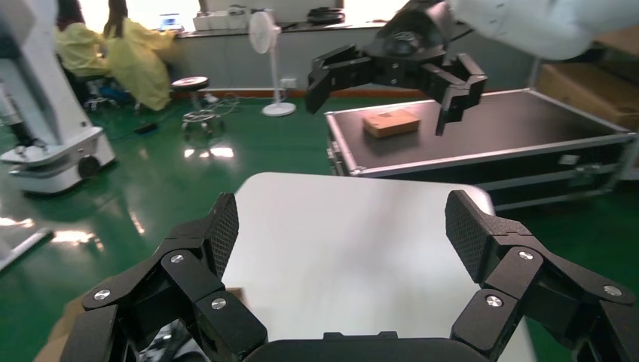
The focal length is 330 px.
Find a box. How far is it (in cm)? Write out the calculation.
Pixel: (393, 122)
Endpoints: (365, 128), (418, 119)
Size in the image = √((418 − 365)² + (128 − 119)²) = 54 px
Real size ≈ 27.6 cm
Depth = focal length × real size / size in the image = 330 × 27.6 / 54 = 168.7 cm
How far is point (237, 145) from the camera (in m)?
2.870
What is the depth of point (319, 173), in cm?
250.7
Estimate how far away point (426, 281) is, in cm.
55.1
